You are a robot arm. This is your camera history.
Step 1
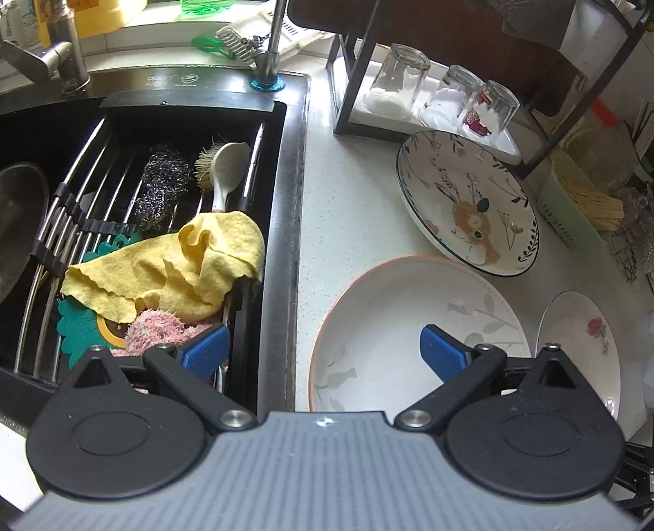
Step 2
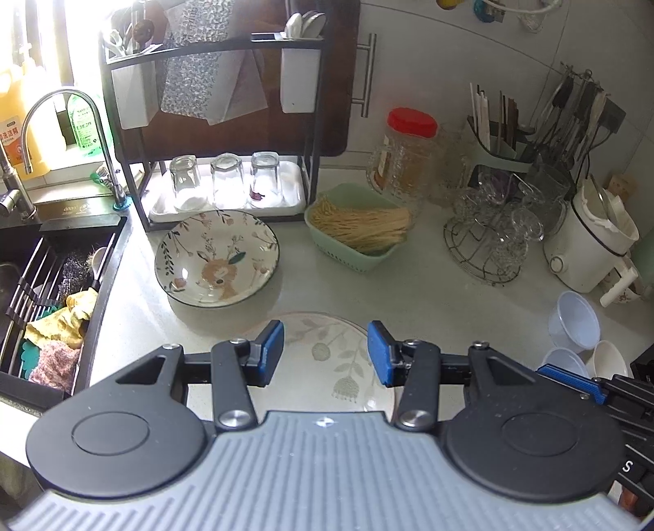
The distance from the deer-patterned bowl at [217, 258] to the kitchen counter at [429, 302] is 32.6 cm.
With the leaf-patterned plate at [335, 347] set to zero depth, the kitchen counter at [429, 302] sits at 8.0 cm.
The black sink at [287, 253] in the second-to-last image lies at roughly 23.9 cm from the camera.
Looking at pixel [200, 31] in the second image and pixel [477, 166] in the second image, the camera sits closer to pixel [200, 31] in the second image.
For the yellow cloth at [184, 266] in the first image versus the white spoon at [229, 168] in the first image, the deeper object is the white spoon.
